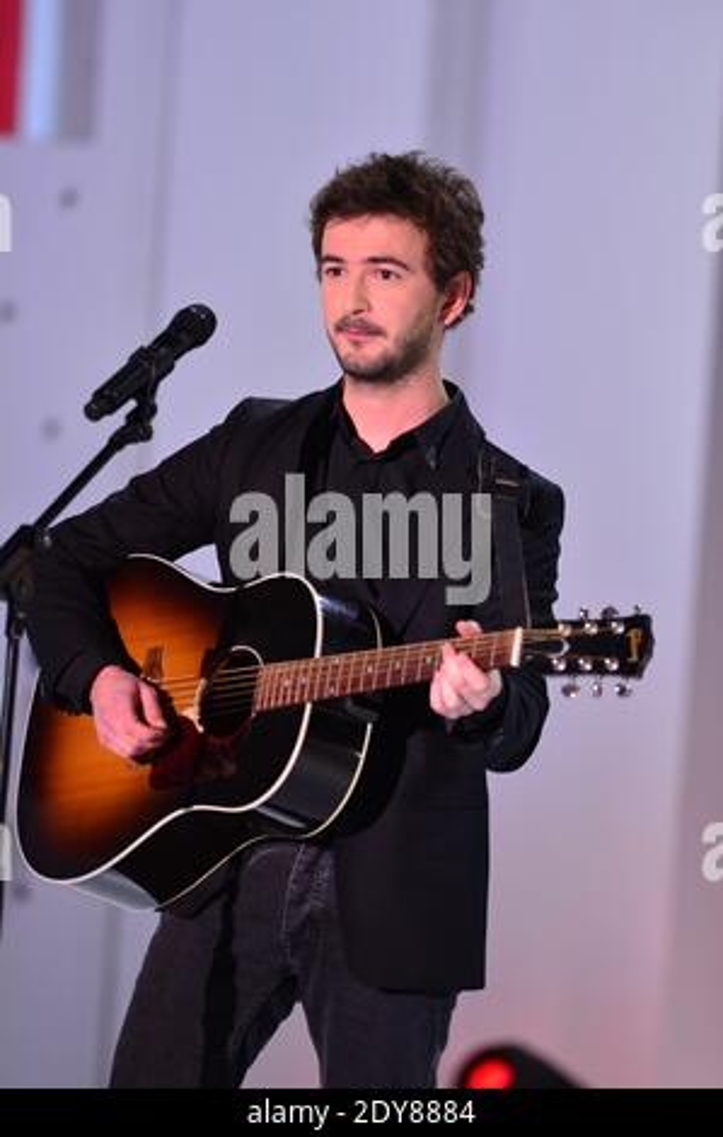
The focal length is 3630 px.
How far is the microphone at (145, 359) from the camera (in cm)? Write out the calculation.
Edges: (94, 421), (210, 308)
True span across the view: about 25.4 cm
Span in pixels = sqrt((210 - 94)^2 + (421 - 308)^2) = 162 px
Distance from the camera = focal length * true span / span in pixels = 3630 * 25.4 / 162 = 569.1 cm
